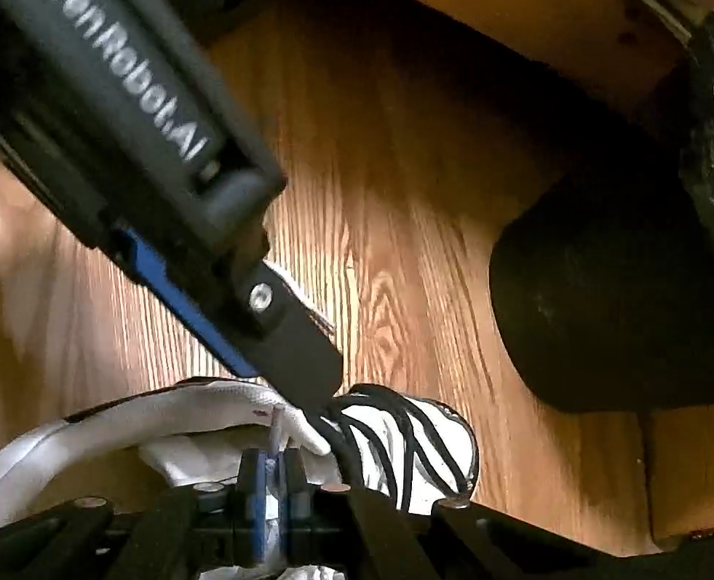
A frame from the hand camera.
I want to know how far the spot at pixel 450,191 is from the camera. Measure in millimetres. Roughly 465mm
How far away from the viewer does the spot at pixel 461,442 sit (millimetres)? Roughly 292mm
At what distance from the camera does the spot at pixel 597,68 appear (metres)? Roughly 0.473m
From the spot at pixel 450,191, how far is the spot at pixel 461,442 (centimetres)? Roughly 24.3cm
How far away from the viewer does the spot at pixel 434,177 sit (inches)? Roughly 18.1in
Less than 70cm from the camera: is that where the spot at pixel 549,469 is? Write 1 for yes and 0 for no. 1
